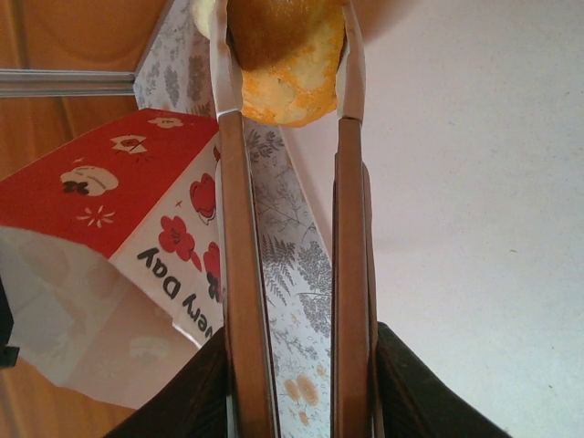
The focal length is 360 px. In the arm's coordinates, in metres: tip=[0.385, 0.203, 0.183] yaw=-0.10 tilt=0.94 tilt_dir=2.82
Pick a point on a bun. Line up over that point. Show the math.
Bun: pixel (286, 40)
Spot straight below the gripper: (544, 225)
Error right in the image ≈ -0.048 m
Error up in the image ≈ 0.085 m
Image right, in the arm's axes = (cos(yaw), sin(yaw)) = (cos(-0.10), sin(-0.10)) = (0.995, -0.100)
Image up, in the arm's axes = (-sin(yaw), cos(yaw)) = (0.100, 0.995)
Move = error right × image right + error up × image up = -0.048 × (0.995, -0.100) + 0.085 × (0.100, 0.995) = (-0.039, 0.089) m
Goal = tip + move = (0.385, 0.203) + (-0.039, 0.089) = (0.346, 0.292) m
Distance to move = √((-0.039)² + 0.089²) = 0.097 m
Already lined up (within 0.02 m)? 0.097 ≥ 0.02, so no
